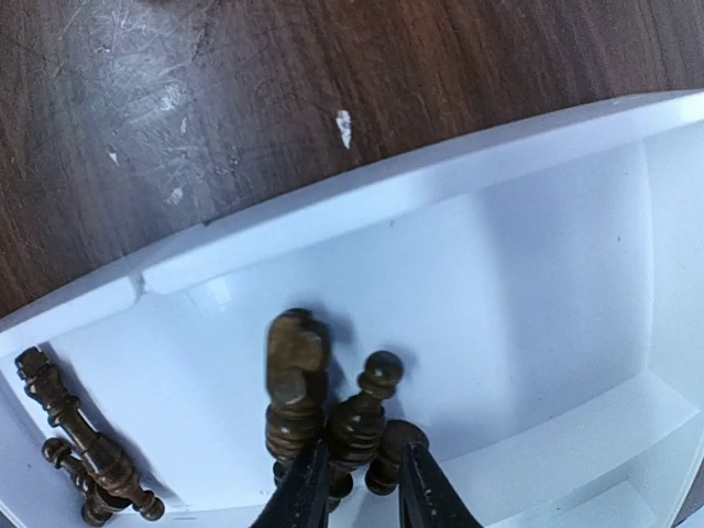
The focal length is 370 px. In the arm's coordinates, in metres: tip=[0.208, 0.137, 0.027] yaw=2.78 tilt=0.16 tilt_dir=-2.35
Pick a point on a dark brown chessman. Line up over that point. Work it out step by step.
Dark brown chessman: pixel (358, 420)
Spot straight below the gripper: (362, 454)
Error right in the picture: about -0.001 m
Error up in the picture: about 0.010 m
Picture right, in the arm's axes = (cos(yaw), sin(yaw)) = (cos(2.78), sin(2.78)) = (-0.935, 0.354)
Picture up, in the arm's axes = (-sin(yaw), cos(yaw)) = (-0.354, -0.935)
Move = error right * picture right + error up * picture up = -0.001 * (-0.935, 0.354) + 0.010 * (-0.354, -0.935) = (-0.003, -0.010) m
Goal = tip + move = (0.208, 0.137) + (-0.003, -0.010) = (0.205, 0.127) m
Distance to move = sqrt((-0.003)^2 + (-0.010)^2) = 0.010 m
Lined up before moving (within 0.02 m)? 0.010 < 0.02, so yes
